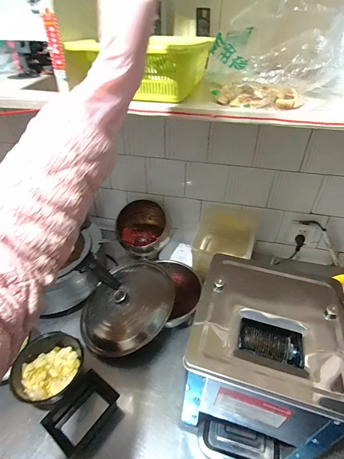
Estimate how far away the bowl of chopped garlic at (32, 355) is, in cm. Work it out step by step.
Endpoints: (67, 334), (25, 402)
Physical size ≈ 20.7 cm
Size in the image = √((67 - 25)² + (402 - 334)²) = 80 px
Focal length ≈ 270 px
Depth = focal length × physical size / size in the image = 270 × 20.7 / 80 = 69.9 cm
